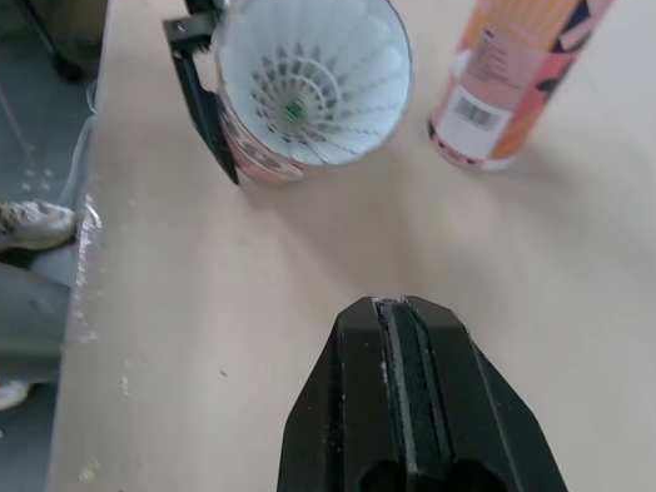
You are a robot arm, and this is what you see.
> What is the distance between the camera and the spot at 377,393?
Looks like 2.5 in.
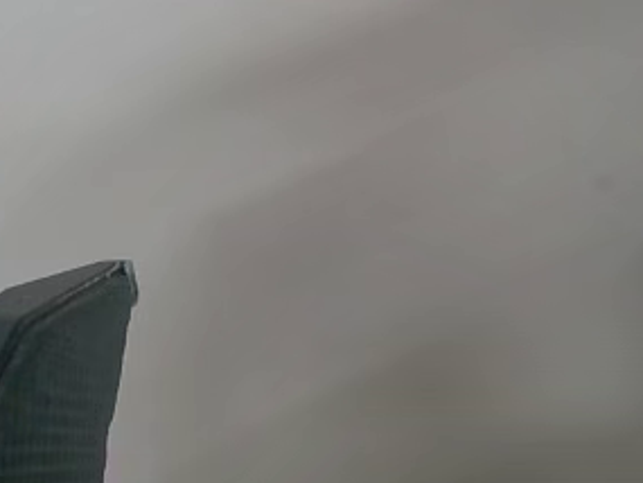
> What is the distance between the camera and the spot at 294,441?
Looks like 4.7 in.
